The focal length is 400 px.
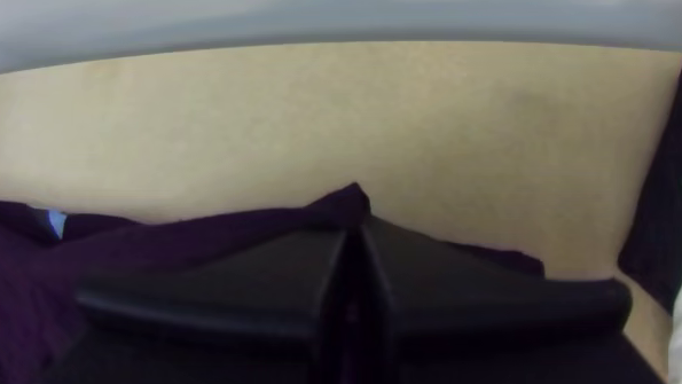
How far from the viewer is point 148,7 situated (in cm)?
26.4

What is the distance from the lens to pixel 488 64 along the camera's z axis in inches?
8.15

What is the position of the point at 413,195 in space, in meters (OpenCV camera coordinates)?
(0.037, 0.002, 0.201)

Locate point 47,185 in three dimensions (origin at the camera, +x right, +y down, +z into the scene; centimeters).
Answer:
(-23.0, 0.7, 24.7)

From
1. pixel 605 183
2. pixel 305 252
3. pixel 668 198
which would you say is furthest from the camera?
pixel 605 183

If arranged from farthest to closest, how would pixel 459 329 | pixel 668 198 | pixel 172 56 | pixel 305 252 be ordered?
pixel 172 56
pixel 668 198
pixel 305 252
pixel 459 329

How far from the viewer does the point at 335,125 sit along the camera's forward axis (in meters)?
0.216

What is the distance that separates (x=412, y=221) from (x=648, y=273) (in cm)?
13.0

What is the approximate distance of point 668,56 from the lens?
0.184 meters

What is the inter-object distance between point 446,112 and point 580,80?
87 millimetres

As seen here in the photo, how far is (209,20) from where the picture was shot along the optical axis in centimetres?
28.3

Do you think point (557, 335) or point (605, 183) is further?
point (605, 183)

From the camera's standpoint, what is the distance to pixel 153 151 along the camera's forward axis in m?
0.234

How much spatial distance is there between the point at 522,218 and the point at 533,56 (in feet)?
0.317

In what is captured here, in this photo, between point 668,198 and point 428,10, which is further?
point 428,10

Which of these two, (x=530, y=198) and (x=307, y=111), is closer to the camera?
(x=530, y=198)

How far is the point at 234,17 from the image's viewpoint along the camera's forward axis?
28.1cm

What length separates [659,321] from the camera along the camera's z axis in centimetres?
15.9

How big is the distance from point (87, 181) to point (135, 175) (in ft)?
0.156

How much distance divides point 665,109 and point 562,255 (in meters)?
0.118

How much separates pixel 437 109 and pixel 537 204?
7.5 cm

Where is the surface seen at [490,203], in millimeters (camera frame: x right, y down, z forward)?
(76, 8, 193)

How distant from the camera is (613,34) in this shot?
27.1cm
